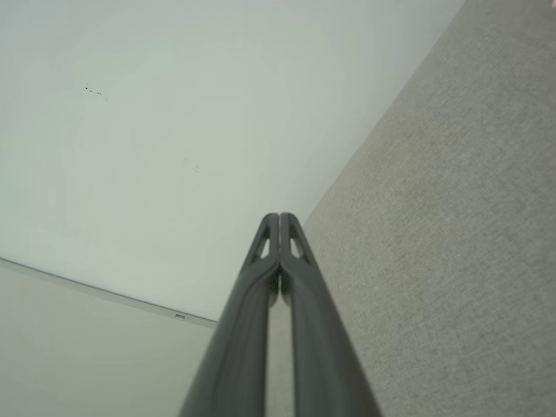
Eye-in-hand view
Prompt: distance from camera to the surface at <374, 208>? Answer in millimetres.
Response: Estimated at 309 millimetres.

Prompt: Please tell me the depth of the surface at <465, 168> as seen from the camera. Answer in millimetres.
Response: It's 210 millimetres away.

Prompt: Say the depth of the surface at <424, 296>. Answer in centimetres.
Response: About 20.6 centimetres.

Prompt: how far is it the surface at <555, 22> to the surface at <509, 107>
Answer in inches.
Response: My estimate is 2.4 inches.

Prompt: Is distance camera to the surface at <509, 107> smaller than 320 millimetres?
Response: Yes

